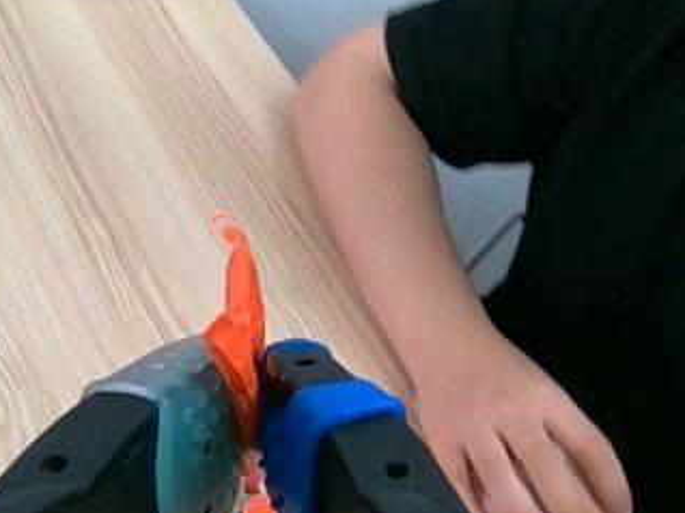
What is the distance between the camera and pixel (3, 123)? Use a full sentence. The depth of pixel (3, 123) is 57.1 cm.
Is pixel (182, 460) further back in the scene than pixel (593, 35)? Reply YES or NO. NO
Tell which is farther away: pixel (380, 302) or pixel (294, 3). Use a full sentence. Seen from the camera, of pixel (380, 302) and pixel (294, 3) the further one is pixel (294, 3).
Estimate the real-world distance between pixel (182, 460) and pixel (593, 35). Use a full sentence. The estimated distance from pixel (593, 35) to pixel (182, 460) is 50.2 cm.
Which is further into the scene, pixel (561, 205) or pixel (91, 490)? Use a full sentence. Of pixel (561, 205) and pixel (91, 490), the camera is farther from pixel (561, 205).
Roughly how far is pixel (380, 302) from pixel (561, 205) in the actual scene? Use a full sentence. The Euclidean distance from pixel (380, 302) to pixel (561, 205) measures 14.6 cm.
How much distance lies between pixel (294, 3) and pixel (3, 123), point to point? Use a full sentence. The real-world distance between pixel (294, 3) and pixel (3, 123) is approximately 41.4 cm.
